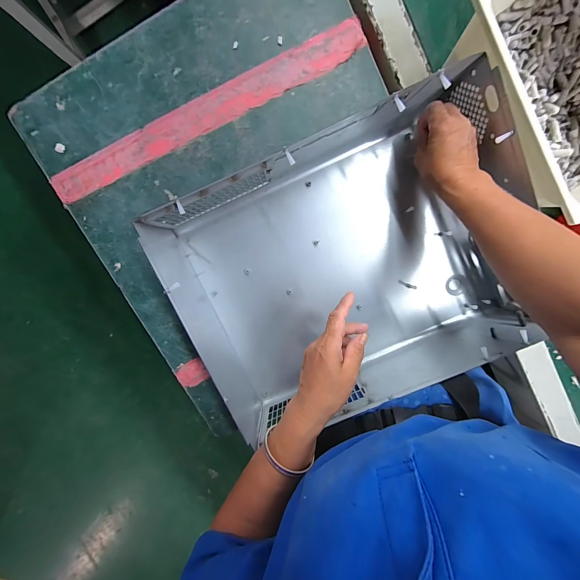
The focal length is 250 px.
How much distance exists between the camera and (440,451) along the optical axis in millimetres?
182

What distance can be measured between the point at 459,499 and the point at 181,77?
20.97 inches

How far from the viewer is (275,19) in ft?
1.115

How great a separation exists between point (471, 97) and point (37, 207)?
1475 mm

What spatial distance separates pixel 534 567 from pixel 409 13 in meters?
0.567

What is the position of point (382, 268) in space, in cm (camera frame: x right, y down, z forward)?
(14.6, -3.5, 40.1)

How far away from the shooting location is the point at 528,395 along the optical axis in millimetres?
454

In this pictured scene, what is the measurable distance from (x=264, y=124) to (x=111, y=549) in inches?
84.83

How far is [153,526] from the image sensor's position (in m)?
1.393

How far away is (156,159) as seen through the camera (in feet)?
1.212

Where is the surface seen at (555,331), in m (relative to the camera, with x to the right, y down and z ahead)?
(0.236, 0.037, 0.225)

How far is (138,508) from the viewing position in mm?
1401

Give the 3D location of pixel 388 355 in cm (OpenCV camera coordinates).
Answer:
(16.0, 10.7, 41.2)

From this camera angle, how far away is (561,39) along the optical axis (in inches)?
12.98

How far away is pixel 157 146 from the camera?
0.368 meters

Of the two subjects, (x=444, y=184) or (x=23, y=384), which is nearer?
(x=444, y=184)

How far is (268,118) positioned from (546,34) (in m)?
0.362

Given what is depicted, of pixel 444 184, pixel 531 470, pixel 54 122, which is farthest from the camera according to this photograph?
pixel 54 122

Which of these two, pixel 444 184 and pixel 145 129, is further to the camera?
pixel 145 129

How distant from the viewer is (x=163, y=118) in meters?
0.363

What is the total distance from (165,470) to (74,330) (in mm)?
885

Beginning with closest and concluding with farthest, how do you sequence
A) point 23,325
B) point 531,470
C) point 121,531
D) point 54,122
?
point 531,470 < point 54,122 < point 23,325 < point 121,531
